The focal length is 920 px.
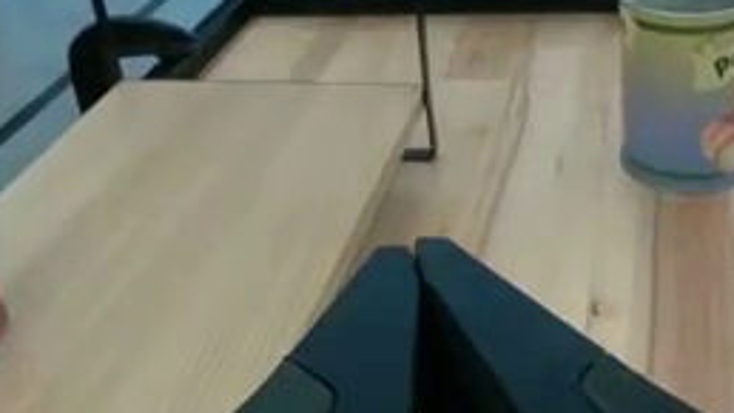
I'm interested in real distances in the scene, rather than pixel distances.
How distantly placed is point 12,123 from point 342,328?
254.4 cm

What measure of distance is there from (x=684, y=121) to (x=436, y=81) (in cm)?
19.7

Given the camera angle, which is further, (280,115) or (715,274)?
(280,115)

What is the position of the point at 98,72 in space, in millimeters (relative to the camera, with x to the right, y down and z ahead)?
(-198, -98, 663)

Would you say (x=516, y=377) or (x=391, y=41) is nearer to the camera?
(x=516, y=377)

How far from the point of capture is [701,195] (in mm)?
477

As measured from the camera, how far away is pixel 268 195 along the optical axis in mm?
448

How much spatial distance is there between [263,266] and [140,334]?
60 millimetres

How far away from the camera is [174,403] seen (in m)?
0.340

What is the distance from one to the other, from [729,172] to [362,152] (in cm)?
18.6

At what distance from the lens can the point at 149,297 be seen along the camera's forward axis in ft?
1.291

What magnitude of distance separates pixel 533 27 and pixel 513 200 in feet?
0.716

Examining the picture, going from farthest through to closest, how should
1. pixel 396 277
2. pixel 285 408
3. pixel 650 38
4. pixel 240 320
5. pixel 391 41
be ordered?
pixel 391 41 → pixel 650 38 → pixel 240 320 → pixel 396 277 → pixel 285 408

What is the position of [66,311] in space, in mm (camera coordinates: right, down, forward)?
(-128, 44, 392)

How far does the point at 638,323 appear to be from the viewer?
40.8 centimetres

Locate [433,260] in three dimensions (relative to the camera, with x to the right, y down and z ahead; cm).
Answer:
(0.7, 0.6, 10.1)

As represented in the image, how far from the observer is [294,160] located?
47.1cm

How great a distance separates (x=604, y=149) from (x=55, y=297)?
0.303 meters

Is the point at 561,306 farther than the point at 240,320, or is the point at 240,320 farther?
the point at 561,306

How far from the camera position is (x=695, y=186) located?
475mm

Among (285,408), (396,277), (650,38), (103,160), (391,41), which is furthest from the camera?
(391,41)

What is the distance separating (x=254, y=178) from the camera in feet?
1.516

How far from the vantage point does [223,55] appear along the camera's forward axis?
0.693 metres
